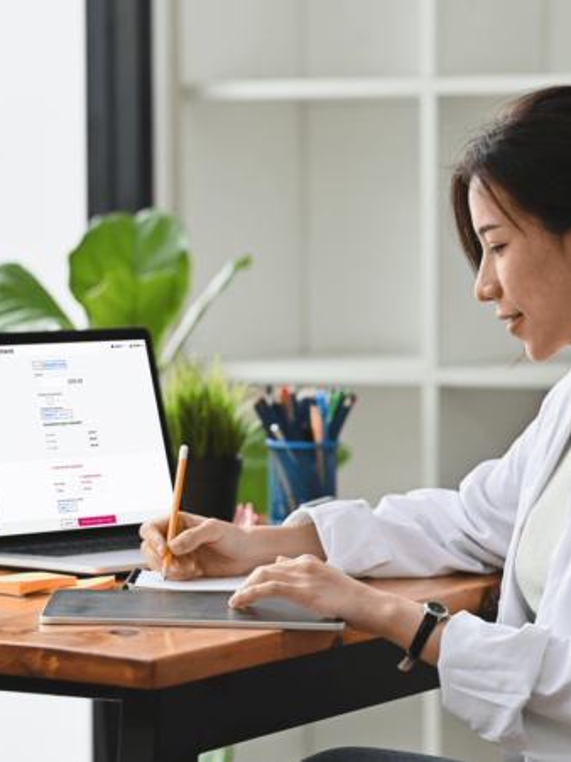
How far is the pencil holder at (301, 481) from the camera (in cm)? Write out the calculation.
Edges: (278, 440), (278, 523)
Physical size across the line of sight: about 10.3 cm
Apparent size = 523 - 440 = 83 px
Focal length: about 2750 px
Depth = focal length * physical size / apparent size = 2750 * 10.3 / 83 = 341.3 cm
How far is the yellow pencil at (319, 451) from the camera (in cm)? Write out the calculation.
Edges: (314, 404), (322, 488)
Physical size across the line of sight: about 10.4 cm
Apparent size = sqrt((322 - 314)^2 + (488 - 404)^2) = 84 px
Depth = focal length * physical size / apparent size = 2750 * 10.4 / 84 = 340.5 cm
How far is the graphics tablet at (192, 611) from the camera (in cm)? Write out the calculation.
Edges: (42, 613), (342, 621)
Physical size across the line of sight: about 31.3 cm
Apparent size = sqrt((342 - 42)^2 + (621 - 613)^2) = 300 px
Depth = focal length * physical size / apparent size = 2750 * 31.3 / 300 = 286.9 cm
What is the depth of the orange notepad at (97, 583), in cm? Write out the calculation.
Edges: (76, 584), (116, 581)
Physical size across the line of sight: about 4.4 cm
Apparent size = sqrt((116 - 76)^2 + (584 - 581)^2) = 40 px
Depth = focal length * physical size / apparent size = 2750 * 4.4 / 40 = 302.5 cm
